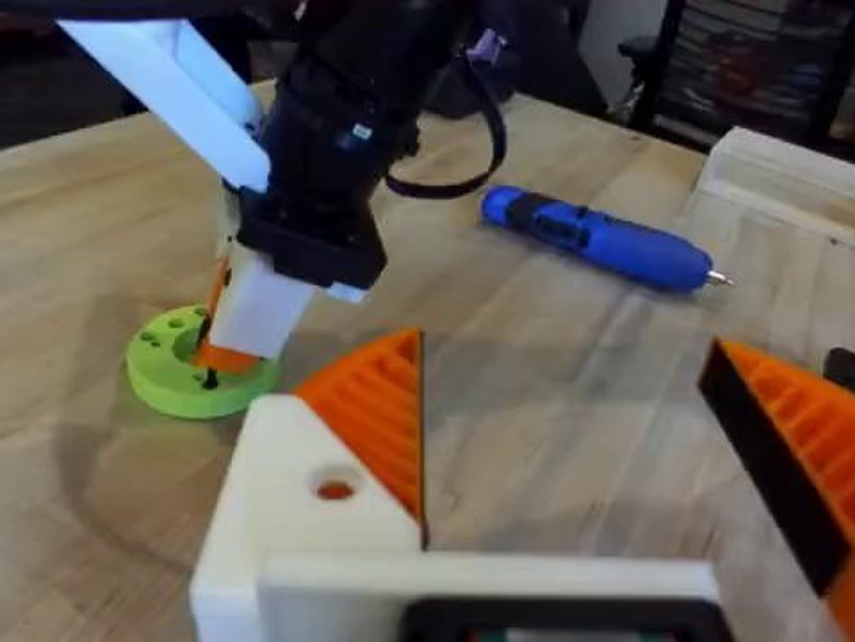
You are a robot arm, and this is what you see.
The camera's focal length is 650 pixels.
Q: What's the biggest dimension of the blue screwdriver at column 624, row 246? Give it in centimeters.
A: It comes to about 22.8 cm.
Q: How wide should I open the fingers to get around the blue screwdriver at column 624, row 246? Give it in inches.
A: It's about 1.7 in across.
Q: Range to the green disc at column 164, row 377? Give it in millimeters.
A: Roughly 358 mm.
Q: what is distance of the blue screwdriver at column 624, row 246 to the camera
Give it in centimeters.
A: Roughly 54.9 cm from the viewpoint.
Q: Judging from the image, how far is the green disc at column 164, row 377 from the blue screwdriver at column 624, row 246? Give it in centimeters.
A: That's roughly 38.1 cm.
